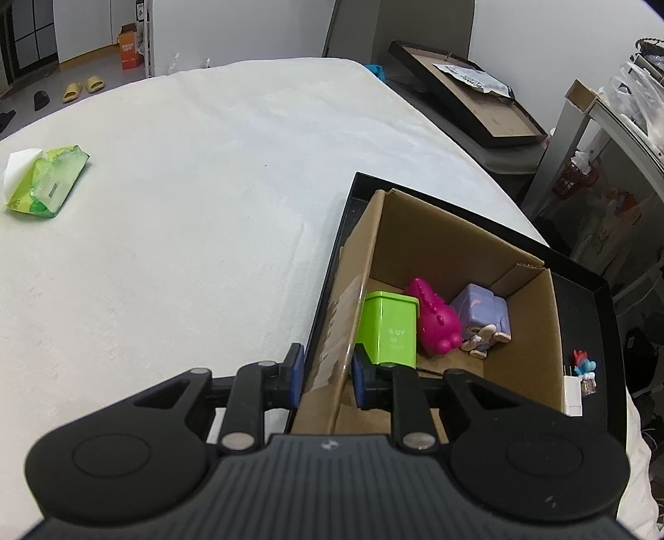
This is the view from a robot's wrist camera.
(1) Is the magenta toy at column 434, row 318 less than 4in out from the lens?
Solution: no
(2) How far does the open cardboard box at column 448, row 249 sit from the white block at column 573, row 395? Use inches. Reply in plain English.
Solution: The white block at column 573, row 395 and the open cardboard box at column 448, row 249 are 8.8in apart.
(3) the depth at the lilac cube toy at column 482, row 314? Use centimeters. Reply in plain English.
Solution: The camera is separated from the lilac cube toy at column 482, row 314 by 21.6cm.
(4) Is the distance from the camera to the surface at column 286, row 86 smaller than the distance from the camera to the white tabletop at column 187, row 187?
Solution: no
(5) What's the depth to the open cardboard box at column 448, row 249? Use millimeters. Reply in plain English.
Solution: In this image, the depth of the open cardboard box at column 448, row 249 is roughly 213mm.
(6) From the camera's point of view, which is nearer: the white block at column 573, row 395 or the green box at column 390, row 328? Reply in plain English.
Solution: When the white block at column 573, row 395 and the green box at column 390, row 328 are compared by distance to the camera, the closer is the green box.
